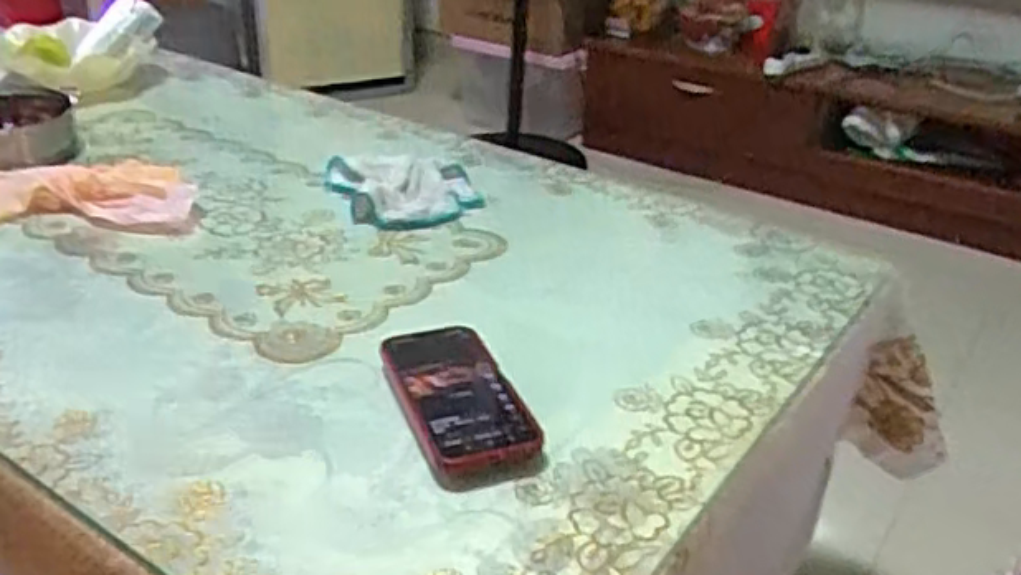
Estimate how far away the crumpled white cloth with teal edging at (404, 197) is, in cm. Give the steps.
Opposite edges: (331, 190), (476, 190)
Actual size across the view: about 15.9 cm
Size in pixels = 476 - 331 = 145 px
Focal length: about 920 px
Depth = focal length * actual size / size in pixels = 920 * 15.9 / 145 = 100.9 cm
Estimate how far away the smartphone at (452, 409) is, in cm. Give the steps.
Opposite edges: (427, 330), (500, 482)
Actual size across the view: about 12.3 cm
Size in pixels = sqrt((500 - 427)^2 + (482 - 330)^2) = 169 px
Depth = focal length * actual size / size in pixels = 920 * 12.3 / 169 = 67.0 cm
